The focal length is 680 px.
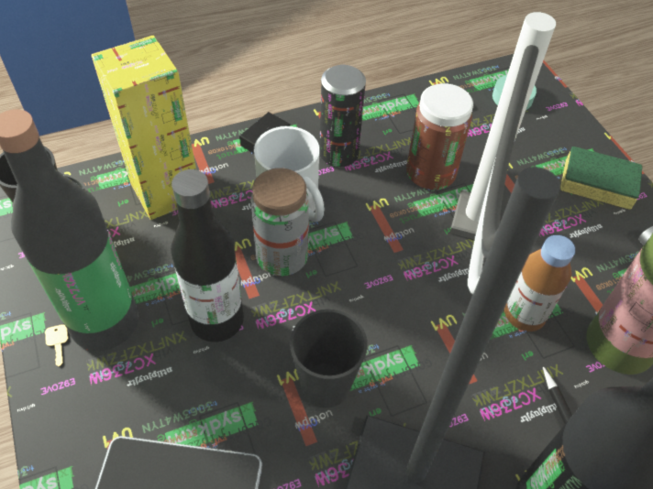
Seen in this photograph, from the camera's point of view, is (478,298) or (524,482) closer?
(478,298)

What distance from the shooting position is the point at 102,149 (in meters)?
2.02

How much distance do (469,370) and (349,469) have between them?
0.27 m

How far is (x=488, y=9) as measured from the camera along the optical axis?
8.125 ft

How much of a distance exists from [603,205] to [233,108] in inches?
57.55

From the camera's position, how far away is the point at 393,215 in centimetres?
85.9

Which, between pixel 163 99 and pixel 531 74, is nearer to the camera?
pixel 531 74

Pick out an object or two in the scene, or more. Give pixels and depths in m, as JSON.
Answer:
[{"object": "jar", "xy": [439, 135], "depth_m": 0.801}, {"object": "box", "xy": [147, 119], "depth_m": 0.722}, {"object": "bottle", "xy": [540, 284], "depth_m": 0.695}, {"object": "cup", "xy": [327, 354], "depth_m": 0.720}]

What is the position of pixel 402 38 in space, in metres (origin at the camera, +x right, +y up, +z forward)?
(0.263, 0.719, 2.365)

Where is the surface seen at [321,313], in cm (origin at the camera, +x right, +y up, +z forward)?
(-0.5, -6.7, 66.6)

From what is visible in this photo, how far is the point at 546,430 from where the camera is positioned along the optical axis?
0.70 meters

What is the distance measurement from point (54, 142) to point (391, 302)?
1.57 m

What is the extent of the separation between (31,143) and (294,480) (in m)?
0.39

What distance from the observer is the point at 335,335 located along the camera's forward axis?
693 mm

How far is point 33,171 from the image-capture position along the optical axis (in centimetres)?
54.1

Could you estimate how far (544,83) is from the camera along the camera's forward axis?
1.01 metres

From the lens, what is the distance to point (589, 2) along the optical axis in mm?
2522

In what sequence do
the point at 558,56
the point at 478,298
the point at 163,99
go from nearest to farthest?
the point at 478,298 < the point at 163,99 < the point at 558,56
